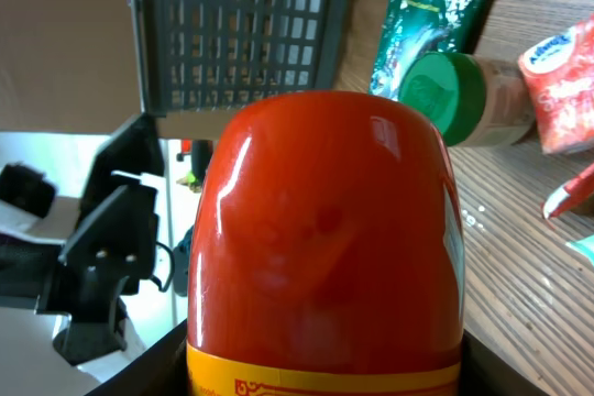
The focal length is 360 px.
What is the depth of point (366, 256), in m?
0.07
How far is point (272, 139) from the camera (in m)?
0.07
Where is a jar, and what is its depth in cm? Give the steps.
Location: (462, 88)
Endpoints: (400, 99), (529, 99)
Apparent size = 529 − 400 = 129 px
Actual size ≈ 8.9 cm
Distance = focal length × actual size / apparent size = 360 × 8.9 / 129 = 24.8 cm
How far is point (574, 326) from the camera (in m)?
0.25
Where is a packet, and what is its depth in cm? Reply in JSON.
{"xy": [584, 69], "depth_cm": 20.8}
